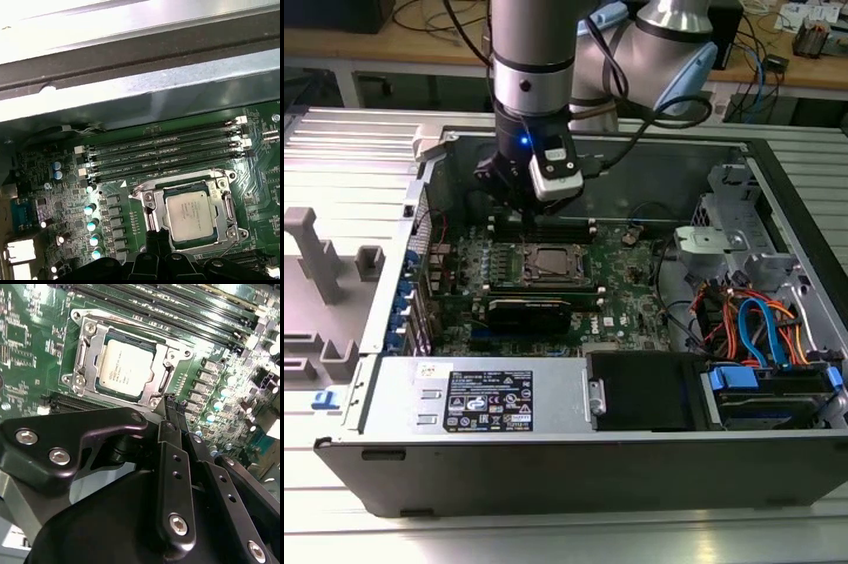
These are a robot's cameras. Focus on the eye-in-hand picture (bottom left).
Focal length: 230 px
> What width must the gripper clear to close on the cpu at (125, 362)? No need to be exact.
approximately 4cm
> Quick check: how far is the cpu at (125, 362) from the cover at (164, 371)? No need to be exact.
approximately 3cm
